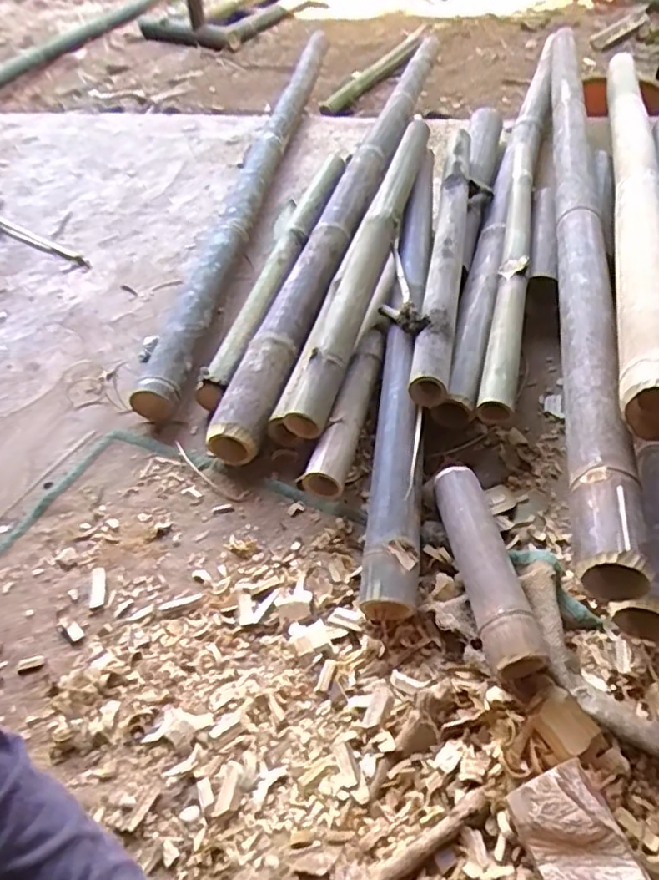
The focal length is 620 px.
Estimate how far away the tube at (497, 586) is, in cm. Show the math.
Edges: (452, 466), (523, 677)
Real size ≈ 22.3 cm
Size in the image = sqrt((523 - 452)^2 + (677 - 466)^2) = 223 px
Distance = focal length * real size / size in the image = 620 * 22.3 / 223 = 62.0 cm
